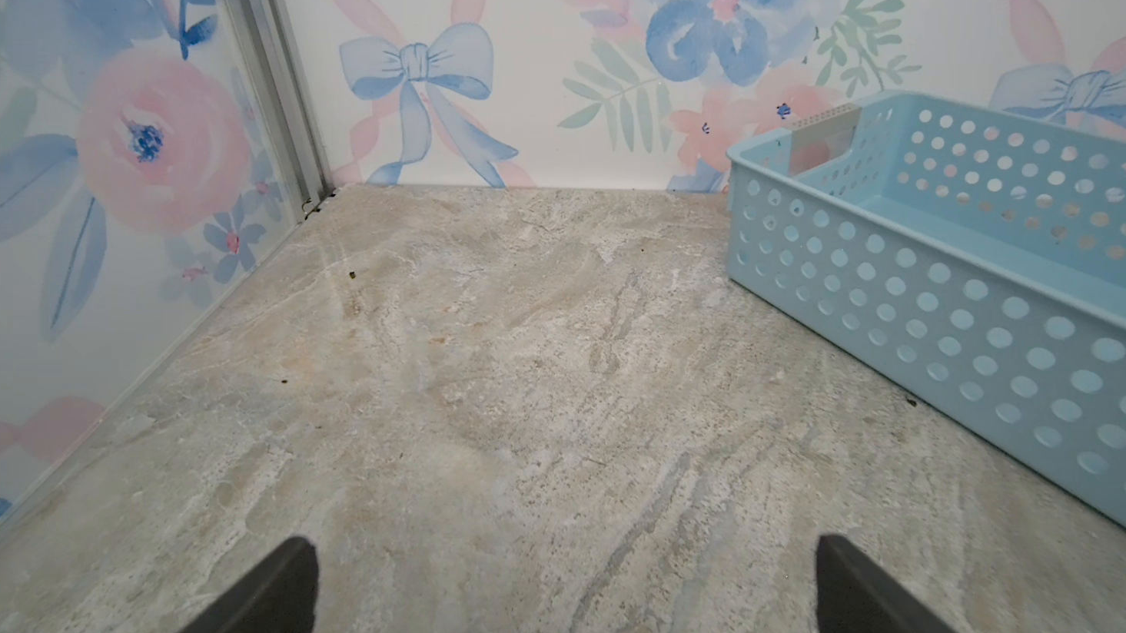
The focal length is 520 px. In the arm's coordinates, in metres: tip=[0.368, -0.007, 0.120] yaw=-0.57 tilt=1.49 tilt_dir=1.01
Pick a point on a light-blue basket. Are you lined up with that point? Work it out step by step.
Light-blue basket: at (1088, 352)
Going straight down, the gripper lands: below the picture
Offset right in the picture ≈ 0.198 m
Offset up in the picture ≈ 0.097 m
Picture right, in the arm's axes = (cos(yaw), sin(yaw)) = (cos(-0.57), sin(-0.57)) = (0.842, -0.540)
Picture up, in the arm's axes = (-sin(yaw), cos(yaw)) = (0.540, 0.842)
Move = offset right × picture right + offset up × picture up = 0.198 × (0.842, -0.540) + 0.097 × (0.540, 0.842) = (0.219, -0.025) m
Target = tip + move = (0.368, -0.007) + (0.219, -0.025) = (0.587, -0.032) m
Distance to move = √(0.219² + (-0.025)²) = 0.220 m
Lined up (within 0.02 m)? 0.220 ≥ 0.02, so no
